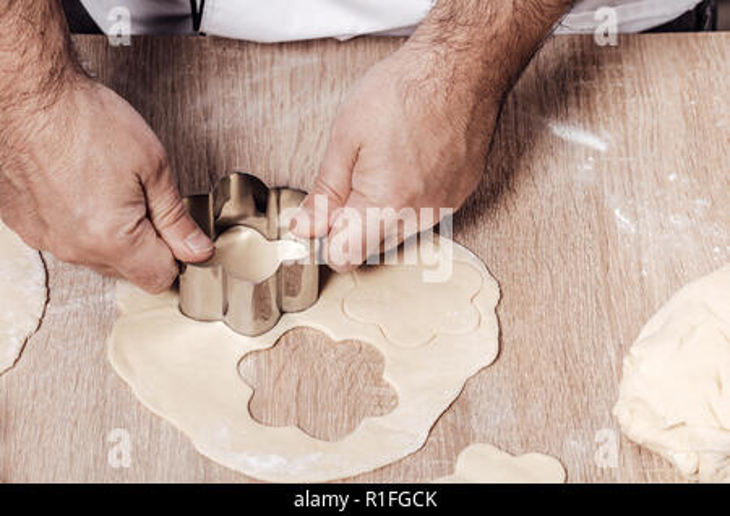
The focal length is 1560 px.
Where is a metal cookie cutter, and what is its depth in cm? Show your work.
Position in the image: (236, 289)
Edge pixels: (247, 174), (247, 335)
Size in the image = 335 - 174 = 161 px
Actual size: about 9.1 cm
Depth = focal length * actual size / size in the image = 1560 * 9.1 / 161 = 88.2 cm
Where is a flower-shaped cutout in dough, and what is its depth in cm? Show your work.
Position in the image: (414, 302)
Edge pixels: (344, 301), (476, 307)
Size in the image = sqrt((476 - 344)^2 + (307 - 301)^2) = 132 px
Actual size: about 7.6 cm
Depth = focal length * actual size / size in the image = 1560 * 7.6 / 132 = 89.8 cm
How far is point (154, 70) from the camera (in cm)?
102.0
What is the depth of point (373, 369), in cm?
87.0
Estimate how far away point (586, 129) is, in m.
1.003
